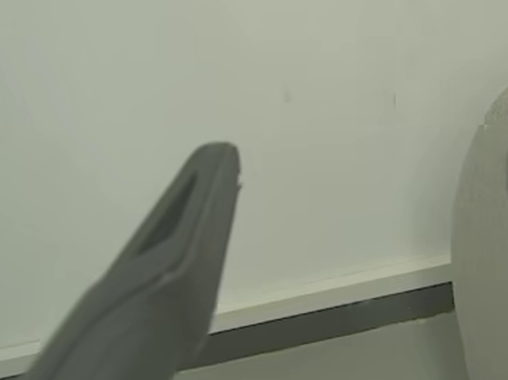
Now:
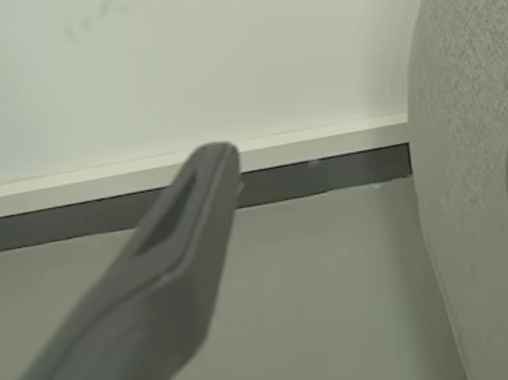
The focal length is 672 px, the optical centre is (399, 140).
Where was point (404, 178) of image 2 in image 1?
[448, 313]
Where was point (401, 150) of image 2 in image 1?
[445, 289]
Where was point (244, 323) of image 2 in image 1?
out of view
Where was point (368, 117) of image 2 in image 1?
[415, 260]
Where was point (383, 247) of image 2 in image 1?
[429, 378]
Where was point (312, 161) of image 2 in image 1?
[364, 301]
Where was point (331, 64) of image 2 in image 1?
[379, 218]
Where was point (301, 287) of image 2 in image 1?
out of view
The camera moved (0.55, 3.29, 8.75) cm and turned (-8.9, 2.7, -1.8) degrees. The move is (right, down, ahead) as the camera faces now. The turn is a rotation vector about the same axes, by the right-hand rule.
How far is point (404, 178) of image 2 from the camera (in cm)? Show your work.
Match in image 1: (448, 313)
Lens distortion: small
With the camera's turn undone = (448, 313) rotated by (8.9, -2.7, 1.8) degrees = (412, 206)
Parallax in y = 206 - 178 = 28 px
Pixels from centre = 206 - 140 = 66 px
Depth = (focal length × move down - pixels from centre × move ahead) / parallax = (672 × 3.29 - 66 × 8.75) / 28 = (2210.88 - 577.5) / 28 = 1633.38 / 28 = 58.3 cm
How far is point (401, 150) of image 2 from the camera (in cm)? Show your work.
Match in image 1: (445, 289)
Lens distortion: small
With the camera's turn undone = (445, 289) rotated by (8.9, -2.7, 1.8) degrees = (410, 183)
Parallax in y = 183 - 150 = 33 px
Pixels from centre = 183 - 140 = 43 px
Depth = (focal length × move down - pixels from centre × move ahead) / parallax = (672 × 3.29 - 43 × 8.75) / 33 = (2210.88 - 376.25) / 33 = 1834.63 / 33 = 55.6 cm
